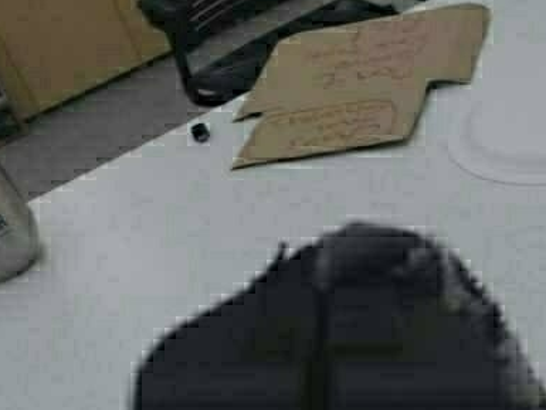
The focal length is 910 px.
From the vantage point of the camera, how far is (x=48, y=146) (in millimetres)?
3344

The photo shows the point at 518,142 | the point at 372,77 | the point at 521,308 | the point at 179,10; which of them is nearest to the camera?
the point at 521,308

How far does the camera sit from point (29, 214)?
85.0 centimetres

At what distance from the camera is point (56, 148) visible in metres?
3.307

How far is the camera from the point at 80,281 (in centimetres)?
77.9

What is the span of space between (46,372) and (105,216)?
221mm

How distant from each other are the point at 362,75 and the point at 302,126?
9.6 cm

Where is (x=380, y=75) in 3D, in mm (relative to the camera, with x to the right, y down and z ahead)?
(107, -130, 908)

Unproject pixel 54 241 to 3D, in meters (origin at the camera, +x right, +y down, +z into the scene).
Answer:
(-0.201, 0.034, 0.863)

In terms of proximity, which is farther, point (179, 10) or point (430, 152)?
point (179, 10)

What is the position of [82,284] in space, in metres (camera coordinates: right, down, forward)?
(-0.157, 0.066, 0.775)

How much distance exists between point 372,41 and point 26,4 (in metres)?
2.682

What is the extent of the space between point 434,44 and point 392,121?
0.498 feet

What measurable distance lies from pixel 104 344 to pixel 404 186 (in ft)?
0.857

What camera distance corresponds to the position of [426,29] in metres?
0.964

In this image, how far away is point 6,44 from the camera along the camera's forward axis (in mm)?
3432

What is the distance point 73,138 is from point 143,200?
2547 mm

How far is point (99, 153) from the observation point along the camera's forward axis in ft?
10.278

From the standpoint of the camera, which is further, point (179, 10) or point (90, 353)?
point (179, 10)

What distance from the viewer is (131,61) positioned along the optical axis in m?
3.627

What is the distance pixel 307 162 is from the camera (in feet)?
2.713

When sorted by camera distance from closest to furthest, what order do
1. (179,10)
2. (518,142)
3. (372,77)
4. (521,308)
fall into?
(521,308)
(518,142)
(372,77)
(179,10)

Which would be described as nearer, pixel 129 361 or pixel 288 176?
pixel 129 361
